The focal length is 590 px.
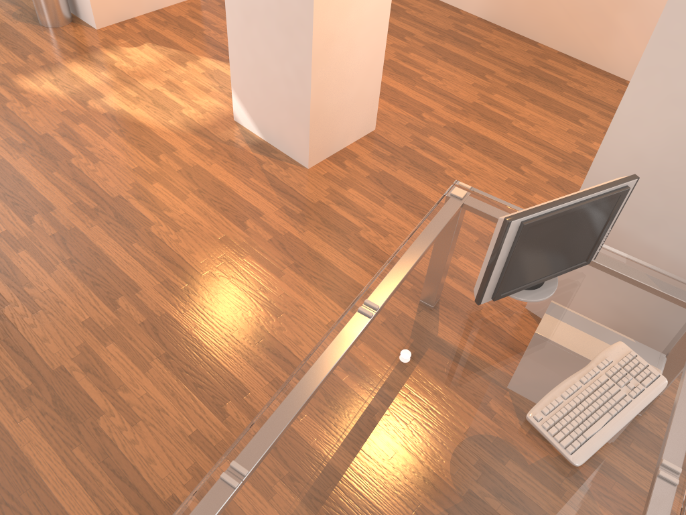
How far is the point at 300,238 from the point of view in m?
3.22

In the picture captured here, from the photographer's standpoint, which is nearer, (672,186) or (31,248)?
(672,186)

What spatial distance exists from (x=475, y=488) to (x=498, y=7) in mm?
4601

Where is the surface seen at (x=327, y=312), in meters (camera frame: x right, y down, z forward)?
(-0.07, 0.27, 2.89)

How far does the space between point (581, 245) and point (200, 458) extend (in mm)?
1629

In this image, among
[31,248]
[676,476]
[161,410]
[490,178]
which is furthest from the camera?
[490,178]

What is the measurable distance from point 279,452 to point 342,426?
19 centimetres

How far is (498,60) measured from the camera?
475 cm

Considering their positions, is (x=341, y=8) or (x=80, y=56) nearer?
(x=341, y=8)

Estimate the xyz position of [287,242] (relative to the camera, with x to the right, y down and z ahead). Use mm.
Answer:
(-301, -81, 3194)

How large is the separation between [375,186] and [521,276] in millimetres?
1759

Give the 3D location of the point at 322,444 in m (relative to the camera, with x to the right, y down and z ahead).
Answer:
(-0.06, 0.51, 1.62)

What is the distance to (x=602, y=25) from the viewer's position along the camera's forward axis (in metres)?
4.60

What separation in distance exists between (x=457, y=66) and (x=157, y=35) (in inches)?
93.1

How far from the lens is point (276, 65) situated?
3343 mm

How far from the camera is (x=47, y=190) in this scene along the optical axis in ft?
11.0

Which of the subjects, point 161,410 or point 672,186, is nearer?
point 672,186

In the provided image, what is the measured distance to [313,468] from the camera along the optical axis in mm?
1574

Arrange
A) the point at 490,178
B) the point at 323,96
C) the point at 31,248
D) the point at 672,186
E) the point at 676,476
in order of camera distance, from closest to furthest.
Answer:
the point at 676,476 < the point at 672,186 < the point at 31,248 < the point at 323,96 < the point at 490,178

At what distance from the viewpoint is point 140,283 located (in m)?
2.93

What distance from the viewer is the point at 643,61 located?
78.4 inches

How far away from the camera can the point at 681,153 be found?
2057 mm

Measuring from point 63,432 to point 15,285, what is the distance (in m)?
0.88
